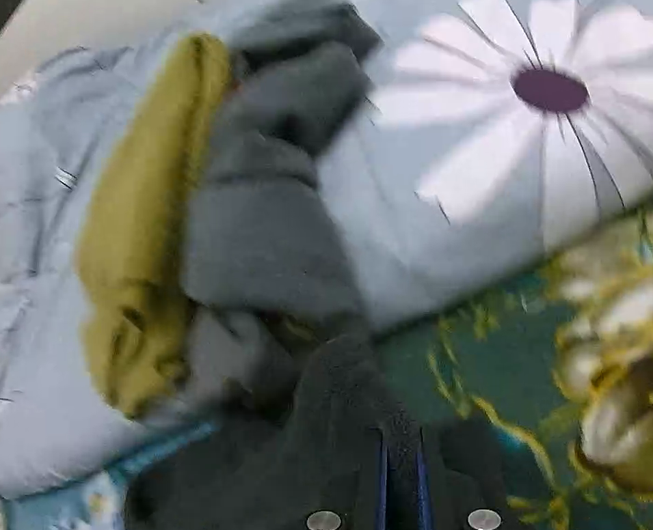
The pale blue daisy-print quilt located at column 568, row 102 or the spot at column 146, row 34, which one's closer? pale blue daisy-print quilt located at column 568, row 102
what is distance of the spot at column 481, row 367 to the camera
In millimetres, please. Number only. 191
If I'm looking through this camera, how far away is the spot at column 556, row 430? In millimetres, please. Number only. 155
